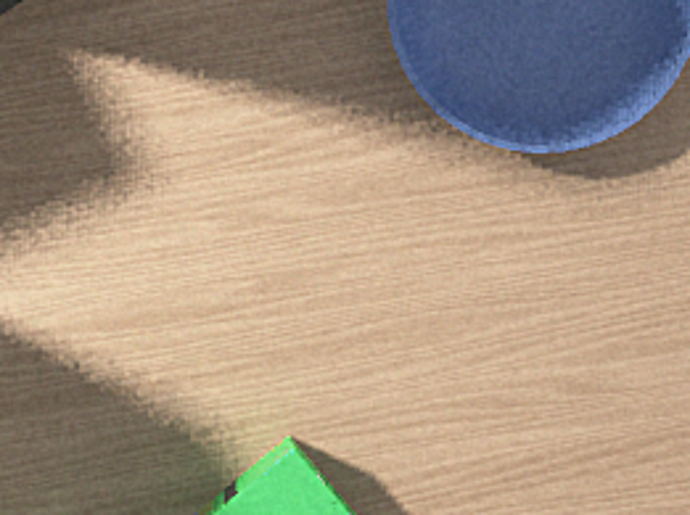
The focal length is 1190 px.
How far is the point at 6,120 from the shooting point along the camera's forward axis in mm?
492

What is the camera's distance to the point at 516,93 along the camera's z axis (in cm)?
50.9

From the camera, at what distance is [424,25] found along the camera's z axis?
501mm

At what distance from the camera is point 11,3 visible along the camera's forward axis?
1.599ft
